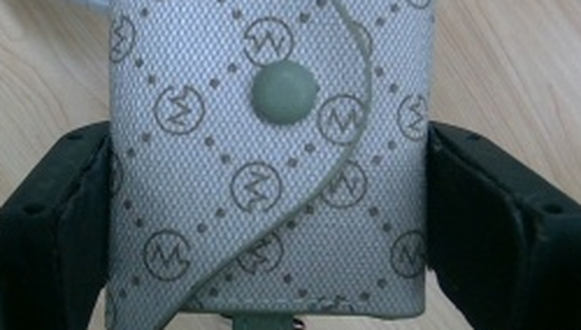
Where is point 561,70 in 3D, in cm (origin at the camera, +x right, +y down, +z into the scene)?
(15.9, -5.7, 31.7)

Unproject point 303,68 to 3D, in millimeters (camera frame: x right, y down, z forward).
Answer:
(2, -16, 83)

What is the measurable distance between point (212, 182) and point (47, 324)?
0.106 feet

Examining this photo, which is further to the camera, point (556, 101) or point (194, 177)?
point (556, 101)

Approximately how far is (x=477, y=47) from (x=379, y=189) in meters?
0.241

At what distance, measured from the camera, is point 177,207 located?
0.275 ft

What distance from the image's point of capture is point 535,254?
7.1 centimetres

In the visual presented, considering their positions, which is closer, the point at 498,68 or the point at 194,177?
the point at 194,177

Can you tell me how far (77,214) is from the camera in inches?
2.77

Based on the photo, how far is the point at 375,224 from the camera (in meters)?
0.089

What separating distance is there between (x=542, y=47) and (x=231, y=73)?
285 mm

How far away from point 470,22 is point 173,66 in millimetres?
258

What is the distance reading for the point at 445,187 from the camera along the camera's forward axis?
0.089 m

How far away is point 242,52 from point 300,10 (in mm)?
12

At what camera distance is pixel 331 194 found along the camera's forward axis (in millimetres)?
88

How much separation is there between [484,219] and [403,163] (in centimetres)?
1.6

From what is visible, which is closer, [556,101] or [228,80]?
[228,80]

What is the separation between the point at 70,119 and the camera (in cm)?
23.2

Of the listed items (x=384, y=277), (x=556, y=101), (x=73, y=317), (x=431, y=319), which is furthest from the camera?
(x=556, y=101)

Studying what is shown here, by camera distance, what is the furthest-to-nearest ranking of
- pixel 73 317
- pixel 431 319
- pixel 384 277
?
pixel 431 319
pixel 384 277
pixel 73 317

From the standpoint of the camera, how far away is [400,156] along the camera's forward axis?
8.9 centimetres

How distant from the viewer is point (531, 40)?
1.021ft

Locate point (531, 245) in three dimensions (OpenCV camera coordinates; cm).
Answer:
(3.1, 1.0, 7.1)
